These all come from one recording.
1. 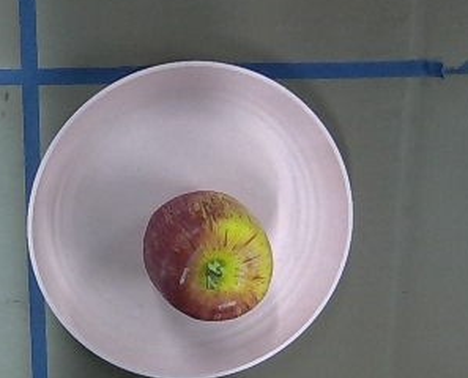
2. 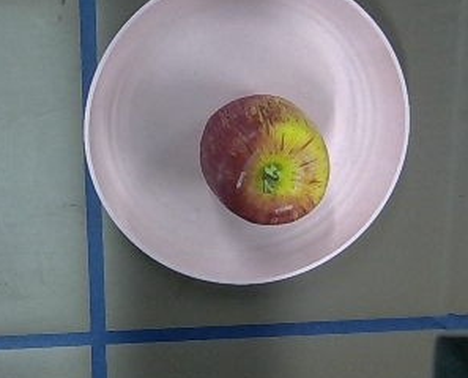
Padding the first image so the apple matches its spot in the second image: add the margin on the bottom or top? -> Bottom
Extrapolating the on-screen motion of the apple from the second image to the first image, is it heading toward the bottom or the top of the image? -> The bottom
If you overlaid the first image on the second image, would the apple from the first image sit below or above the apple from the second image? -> Below
